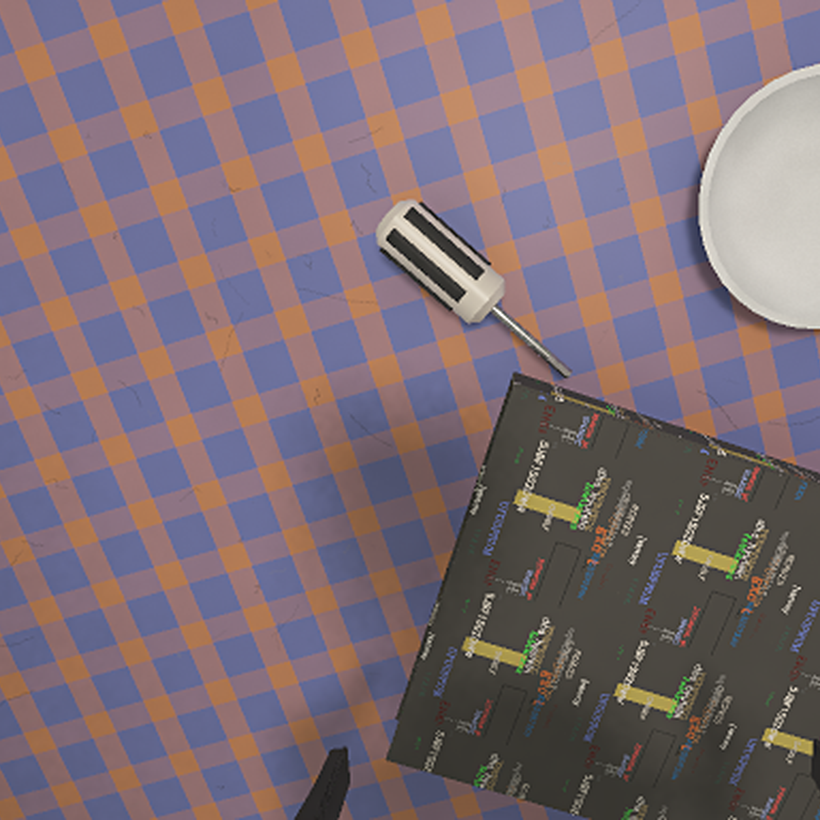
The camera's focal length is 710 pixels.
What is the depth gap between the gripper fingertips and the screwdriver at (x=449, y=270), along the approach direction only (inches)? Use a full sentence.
The approach depth from the fingertips to the screwdriver at (x=449, y=270) is about 4.2 in.

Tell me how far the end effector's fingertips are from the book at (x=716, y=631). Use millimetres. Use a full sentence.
The Euclidean distance from the gripper fingertips to the book at (x=716, y=631) is 121 mm.

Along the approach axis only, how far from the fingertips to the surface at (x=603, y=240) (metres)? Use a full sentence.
The fingertips would draw level with the surface at (x=603, y=240) after a forward move of 0.128 m.

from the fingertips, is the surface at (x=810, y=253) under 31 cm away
yes

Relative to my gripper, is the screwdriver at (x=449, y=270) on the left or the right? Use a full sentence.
Horizontally, the screwdriver at (x=449, y=270) is offset from the gripper to the left.

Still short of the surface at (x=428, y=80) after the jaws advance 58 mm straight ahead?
yes

